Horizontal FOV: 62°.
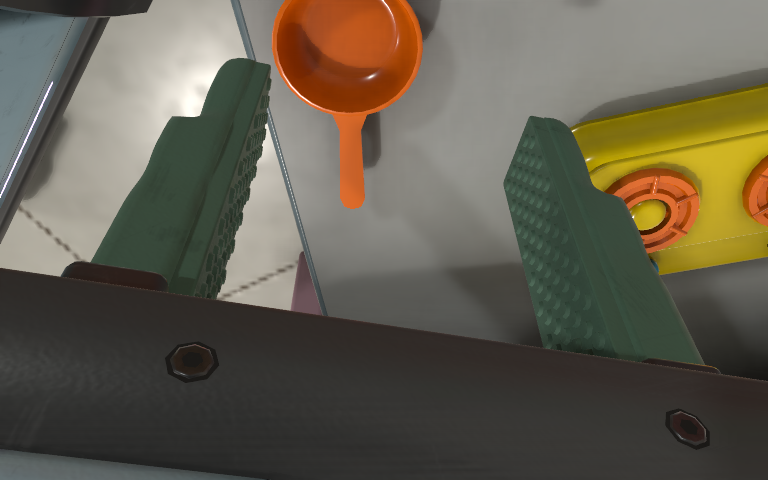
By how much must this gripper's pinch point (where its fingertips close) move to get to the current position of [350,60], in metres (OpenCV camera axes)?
(-0.012, -0.025, 0.031)

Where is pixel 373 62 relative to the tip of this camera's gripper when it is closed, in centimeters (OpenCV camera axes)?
(-0.5, -2.4, 3.2)

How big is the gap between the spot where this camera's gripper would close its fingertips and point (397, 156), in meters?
0.053

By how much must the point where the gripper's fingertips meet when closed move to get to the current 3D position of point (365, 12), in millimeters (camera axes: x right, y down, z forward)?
(-8, -35, 23)

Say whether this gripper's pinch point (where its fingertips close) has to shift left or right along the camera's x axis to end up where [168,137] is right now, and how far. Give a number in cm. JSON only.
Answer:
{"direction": "left", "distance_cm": 3.9}

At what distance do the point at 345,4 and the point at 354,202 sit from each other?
5.9cm

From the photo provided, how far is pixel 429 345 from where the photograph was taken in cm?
6.7

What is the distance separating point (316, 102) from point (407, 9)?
36 mm

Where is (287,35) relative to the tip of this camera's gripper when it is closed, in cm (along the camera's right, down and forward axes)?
(-2.9, -2.9, 2.2)

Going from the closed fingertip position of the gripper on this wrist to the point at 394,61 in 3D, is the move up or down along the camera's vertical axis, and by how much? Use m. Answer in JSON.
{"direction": "up", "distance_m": 0.024}

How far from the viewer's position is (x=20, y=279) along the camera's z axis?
63mm

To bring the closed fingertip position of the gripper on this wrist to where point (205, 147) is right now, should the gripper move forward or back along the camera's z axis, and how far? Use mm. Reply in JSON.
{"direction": "back", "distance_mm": 42}

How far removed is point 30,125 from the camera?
45.5 cm

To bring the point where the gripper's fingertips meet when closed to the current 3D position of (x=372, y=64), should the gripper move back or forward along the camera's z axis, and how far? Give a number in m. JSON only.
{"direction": "forward", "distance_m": 0.032}

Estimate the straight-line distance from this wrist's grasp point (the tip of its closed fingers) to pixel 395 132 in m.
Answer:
0.048

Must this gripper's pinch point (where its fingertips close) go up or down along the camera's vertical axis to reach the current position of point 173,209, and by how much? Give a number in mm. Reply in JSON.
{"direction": "down", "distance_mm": 22}

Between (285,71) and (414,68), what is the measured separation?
35 mm

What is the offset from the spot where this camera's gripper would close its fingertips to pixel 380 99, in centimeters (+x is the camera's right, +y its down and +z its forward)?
(-0.3, -1.3, 2.9)

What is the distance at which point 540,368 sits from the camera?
2.68 inches

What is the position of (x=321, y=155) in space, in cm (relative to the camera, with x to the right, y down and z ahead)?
(-2.0, -2.7, 20.3)
